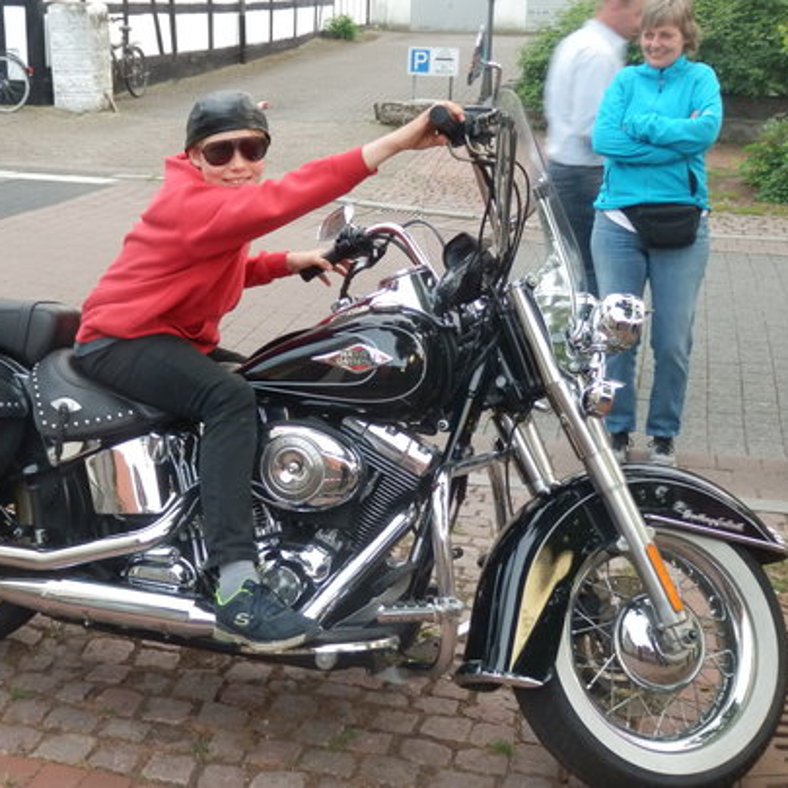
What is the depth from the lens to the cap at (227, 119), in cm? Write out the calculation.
Edges: (185, 126), (265, 115)
True size parallel to the image plane ≈ 16.7 cm
Size in pixels = √((265 − 185)² + (126 − 115)²) = 81 px
Focal length ≈ 1210 px
Depth = focal length × true size / size in pixels = 1210 × 16.7 / 81 = 249.5 cm
